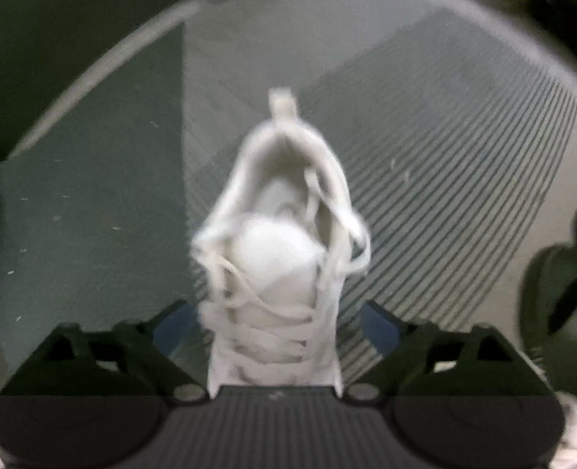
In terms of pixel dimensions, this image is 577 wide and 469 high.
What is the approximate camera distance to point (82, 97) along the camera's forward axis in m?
0.41

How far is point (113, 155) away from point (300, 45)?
0.29 metres

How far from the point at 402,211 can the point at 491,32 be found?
0.40 metres

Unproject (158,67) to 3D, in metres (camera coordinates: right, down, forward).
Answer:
(-0.205, -0.268, 0.385)

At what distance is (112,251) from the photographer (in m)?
0.29

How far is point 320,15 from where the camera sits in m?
0.37

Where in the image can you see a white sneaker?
[280,258]

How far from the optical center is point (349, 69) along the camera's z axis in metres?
0.32

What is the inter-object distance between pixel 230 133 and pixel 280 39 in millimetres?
183

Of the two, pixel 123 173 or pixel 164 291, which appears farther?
pixel 123 173

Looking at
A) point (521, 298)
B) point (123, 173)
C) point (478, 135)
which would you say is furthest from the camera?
point (123, 173)

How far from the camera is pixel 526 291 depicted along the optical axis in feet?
0.69

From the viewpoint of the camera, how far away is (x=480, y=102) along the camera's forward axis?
0.28 metres

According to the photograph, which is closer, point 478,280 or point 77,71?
point 478,280

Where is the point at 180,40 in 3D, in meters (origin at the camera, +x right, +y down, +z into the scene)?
(-0.182, -0.334, 0.404)

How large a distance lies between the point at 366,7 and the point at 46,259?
24.13 inches

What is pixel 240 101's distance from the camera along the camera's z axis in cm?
32.7

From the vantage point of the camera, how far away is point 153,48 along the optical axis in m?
0.41
